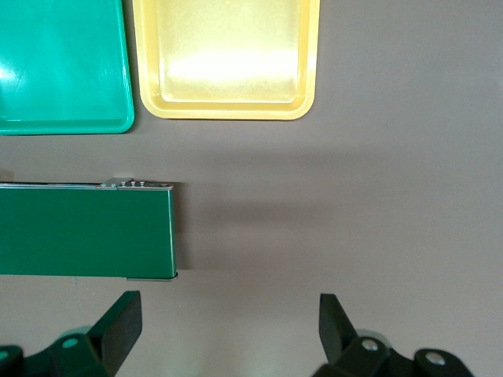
How should I move, left or right, to get my gripper in line with the yellow tray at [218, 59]?
A) right B) left
Answer:
B
wrist camera vertical offset from the gripper's centerline to the yellow tray
A) down by 22.5 centimetres B) up by 22.5 centimetres
Answer:
B
Would the hand remain short of the yellow tray following a 10 centimetres forward move along its axis?
A) Yes B) No
Answer:
A
